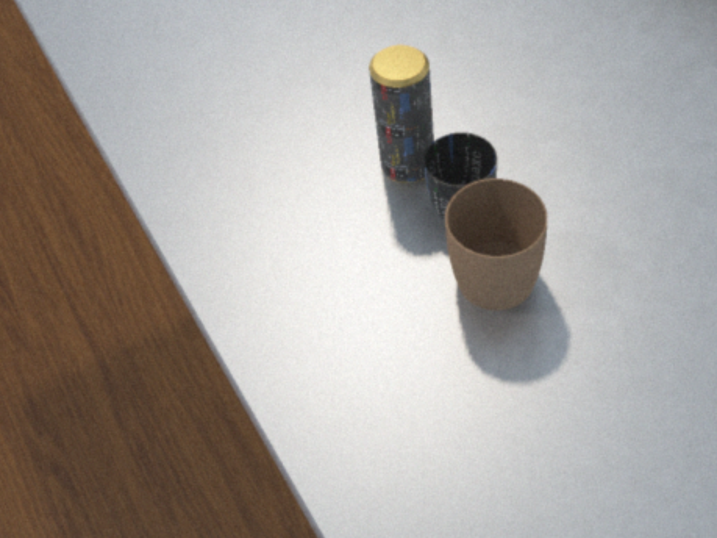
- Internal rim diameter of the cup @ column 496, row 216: 8 centimetres
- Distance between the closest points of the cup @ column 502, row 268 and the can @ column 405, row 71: 9 centimetres
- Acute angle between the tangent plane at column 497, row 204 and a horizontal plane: 88°
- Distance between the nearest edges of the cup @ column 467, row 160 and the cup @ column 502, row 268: 2 centimetres
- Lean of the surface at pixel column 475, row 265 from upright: 1°
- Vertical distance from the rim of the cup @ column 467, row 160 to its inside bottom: 6 centimetres
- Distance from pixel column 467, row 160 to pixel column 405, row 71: 12 centimetres
